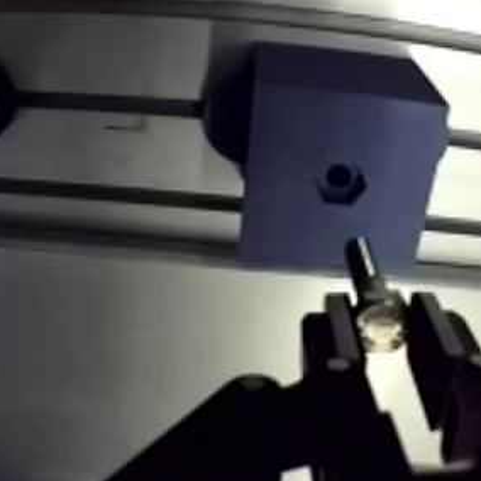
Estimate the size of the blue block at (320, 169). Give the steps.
True size ≈ 9.6 cm
Edges: (311, 268), (333, 51)
Apparent size = √((333 - 311)² + (268 - 51)²) = 218 px
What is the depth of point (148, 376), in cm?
38.7
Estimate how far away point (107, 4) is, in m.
0.287
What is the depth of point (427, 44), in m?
0.290
